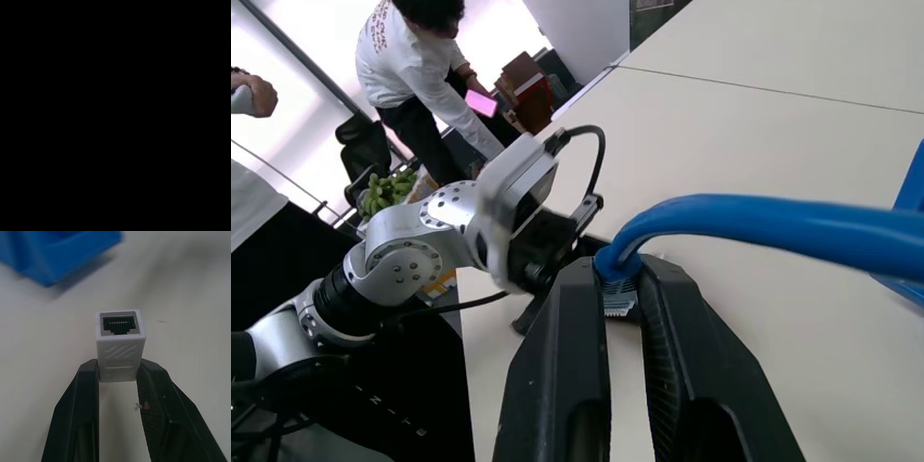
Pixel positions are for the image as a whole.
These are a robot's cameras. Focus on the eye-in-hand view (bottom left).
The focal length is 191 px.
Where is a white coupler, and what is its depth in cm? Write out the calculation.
Pixel: (119, 342)
Opposite edges: (96, 347), (144, 344)
Span in the image = √((144 - 96)² + (347 - 344)²) = 48 px
Actual span ≈ 2.0 cm
Depth = focal length · actual span / span in the image = 191 · 2.0 / 48 = 8.0 cm
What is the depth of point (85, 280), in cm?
21.6
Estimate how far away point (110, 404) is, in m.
0.107
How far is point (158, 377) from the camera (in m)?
0.075
